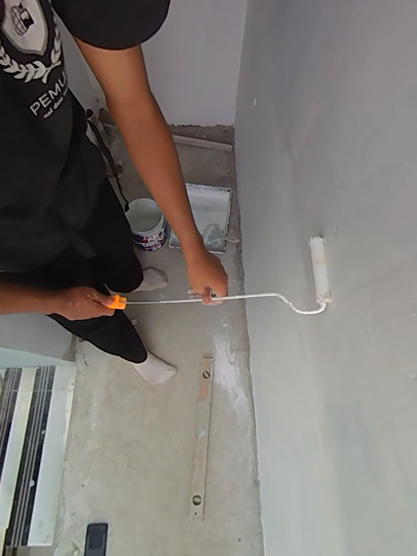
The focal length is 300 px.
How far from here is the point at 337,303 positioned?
1.623 feet

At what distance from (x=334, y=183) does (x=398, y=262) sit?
19.9 cm

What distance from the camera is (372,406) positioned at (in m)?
0.396

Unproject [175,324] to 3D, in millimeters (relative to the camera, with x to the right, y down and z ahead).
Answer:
(-155, 220, 1422)

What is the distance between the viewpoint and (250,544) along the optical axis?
1179mm

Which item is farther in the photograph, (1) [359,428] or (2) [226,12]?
(2) [226,12]

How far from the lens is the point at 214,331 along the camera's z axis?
1436 millimetres

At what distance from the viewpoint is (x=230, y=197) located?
1643mm

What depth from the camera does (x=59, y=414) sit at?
1487mm

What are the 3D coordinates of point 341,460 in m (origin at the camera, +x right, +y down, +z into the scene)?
(0.216, 0.295, 0.490)

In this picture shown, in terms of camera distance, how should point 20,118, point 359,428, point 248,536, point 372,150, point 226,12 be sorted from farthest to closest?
1. point 226,12
2. point 248,536
3. point 359,428
4. point 372,150
5. point 20,118

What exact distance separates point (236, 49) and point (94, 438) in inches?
74.39

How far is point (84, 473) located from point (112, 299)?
95.3cm

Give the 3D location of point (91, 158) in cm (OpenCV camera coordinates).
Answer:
(-22.8, -23.3, 59.0)

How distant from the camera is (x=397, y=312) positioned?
0.337 m

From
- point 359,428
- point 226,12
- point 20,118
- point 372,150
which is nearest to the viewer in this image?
point 20,118

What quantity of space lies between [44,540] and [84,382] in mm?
712

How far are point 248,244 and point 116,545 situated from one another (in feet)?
4.519

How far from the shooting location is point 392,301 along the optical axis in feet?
1.127

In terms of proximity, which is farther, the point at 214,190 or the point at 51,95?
the point at 214,190

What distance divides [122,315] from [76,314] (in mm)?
529

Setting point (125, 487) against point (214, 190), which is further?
point (214, 190)

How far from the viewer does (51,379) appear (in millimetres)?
1542
